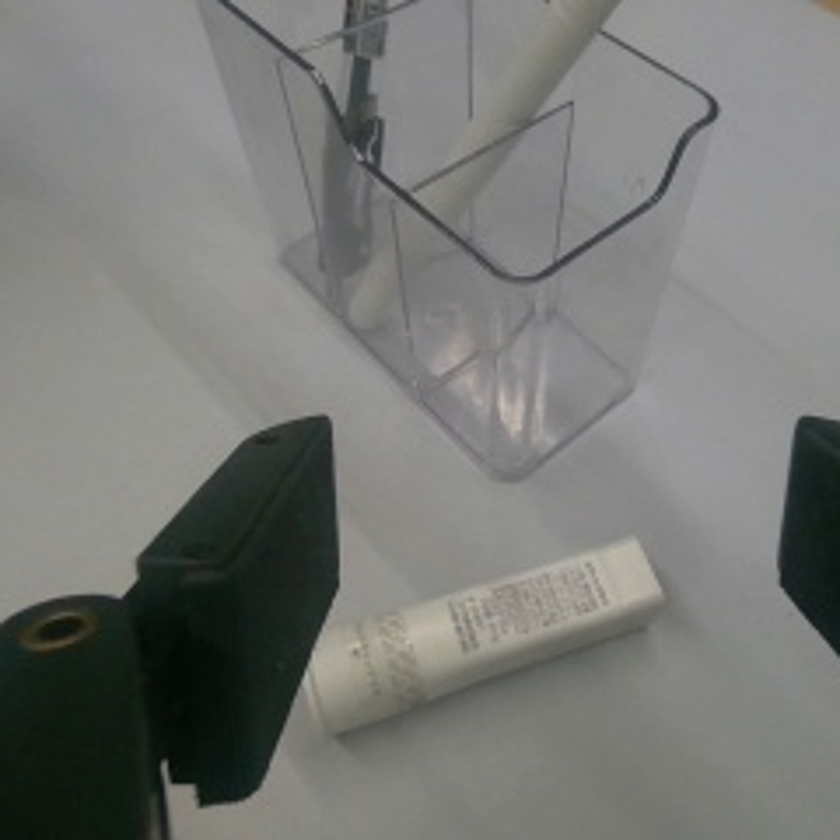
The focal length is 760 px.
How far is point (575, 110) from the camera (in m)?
0.194
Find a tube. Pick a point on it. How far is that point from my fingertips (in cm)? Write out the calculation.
Where the fingertips would meet: at (539, 478), depth ≈ 11.2 cm
Tube: at (488, 631), depth ≈ 18.0 cm
Forward = object depth − fingertip depth = 18.0 − 11.2 = 6.8 cm
Right of the fingertips ≈ -0.7 cm
Down from the fingertips ≈ 4.1 cm
Straight-line distance = √(forward² + right² + down²) = √(6.8² + (-0.7)² + 4.1²) = 8.0 cm
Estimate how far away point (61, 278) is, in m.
0.269
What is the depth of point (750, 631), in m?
0.203
